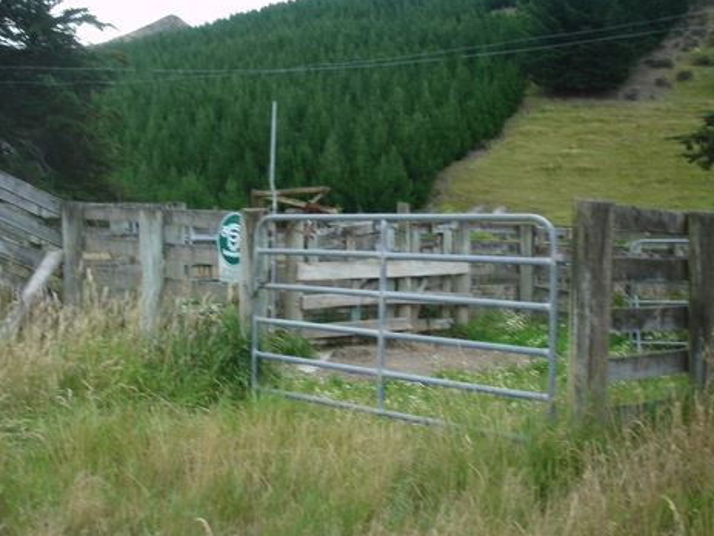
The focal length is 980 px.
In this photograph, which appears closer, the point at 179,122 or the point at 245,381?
the point at 245,381

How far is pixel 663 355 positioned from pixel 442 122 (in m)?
59.0

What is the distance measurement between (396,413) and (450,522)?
6.55 feet

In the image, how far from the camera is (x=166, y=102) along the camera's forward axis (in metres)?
73.7

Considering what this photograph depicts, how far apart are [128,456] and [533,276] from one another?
35.6 ft

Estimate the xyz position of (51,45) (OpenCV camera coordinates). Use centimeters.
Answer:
(-790, -575, 2518)

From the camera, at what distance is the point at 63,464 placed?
5.29 meters

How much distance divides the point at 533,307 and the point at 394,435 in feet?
3.39

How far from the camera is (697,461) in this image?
4614mm

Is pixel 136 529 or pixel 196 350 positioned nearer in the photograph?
pixel 136 529

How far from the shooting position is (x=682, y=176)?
5376cm

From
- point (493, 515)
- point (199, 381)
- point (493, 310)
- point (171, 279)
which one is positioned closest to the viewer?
point (493, 515)

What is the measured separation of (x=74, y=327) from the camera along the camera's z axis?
7.36 m

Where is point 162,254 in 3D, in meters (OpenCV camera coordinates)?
(-1.74, -0.12, 8.79)

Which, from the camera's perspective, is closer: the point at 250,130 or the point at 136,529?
the point at 136,529

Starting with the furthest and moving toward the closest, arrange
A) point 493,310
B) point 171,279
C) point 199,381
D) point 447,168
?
point 447,168 → point 493,310 → point 171,279 → point 199,381

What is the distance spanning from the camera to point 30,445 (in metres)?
5.66

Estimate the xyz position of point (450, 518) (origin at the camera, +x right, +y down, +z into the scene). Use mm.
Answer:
(406, 1093, 4344)

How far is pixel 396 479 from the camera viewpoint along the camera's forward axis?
5.02m

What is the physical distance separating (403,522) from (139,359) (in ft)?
10.6

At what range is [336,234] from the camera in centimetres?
1301

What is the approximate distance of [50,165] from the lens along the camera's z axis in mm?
25340

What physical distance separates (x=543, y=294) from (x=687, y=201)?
118ft
